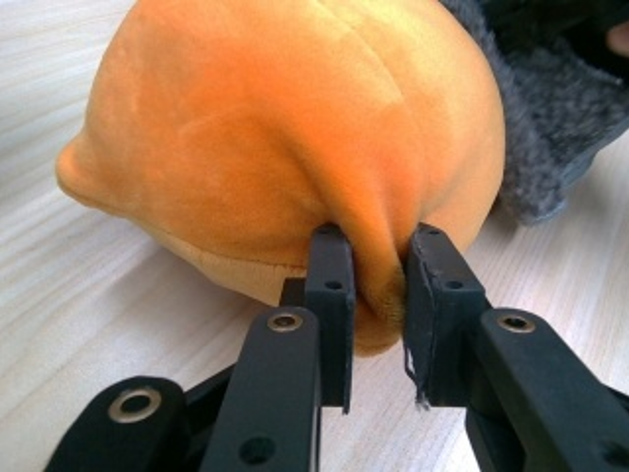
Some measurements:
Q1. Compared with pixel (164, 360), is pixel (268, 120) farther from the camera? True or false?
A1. false

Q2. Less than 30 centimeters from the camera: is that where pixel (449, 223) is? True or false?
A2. true

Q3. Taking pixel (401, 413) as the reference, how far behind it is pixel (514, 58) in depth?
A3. 2.7 centimeters

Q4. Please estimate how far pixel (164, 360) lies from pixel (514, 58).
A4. 17.7 centimeters

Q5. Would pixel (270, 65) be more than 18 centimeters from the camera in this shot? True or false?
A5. false

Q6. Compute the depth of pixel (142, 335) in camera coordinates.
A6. 15.0 centimeters

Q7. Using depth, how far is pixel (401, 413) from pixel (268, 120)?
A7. 10.9 centimeters

